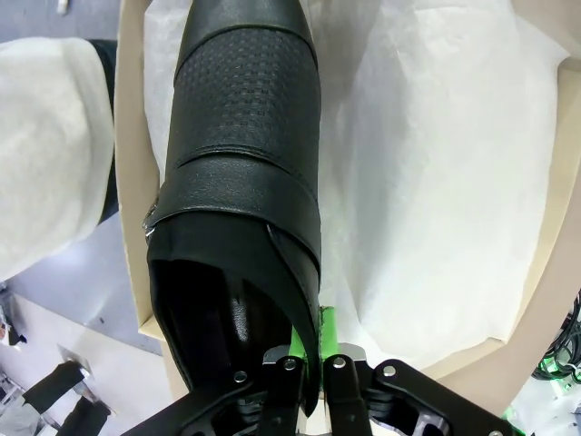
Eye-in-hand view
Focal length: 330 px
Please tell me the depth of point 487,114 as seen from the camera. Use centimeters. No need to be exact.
Estimated at 20 cm.
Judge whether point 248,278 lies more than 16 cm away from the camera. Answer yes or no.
no
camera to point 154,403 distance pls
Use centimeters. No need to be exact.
That's 221 cm.
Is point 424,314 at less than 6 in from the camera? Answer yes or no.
no
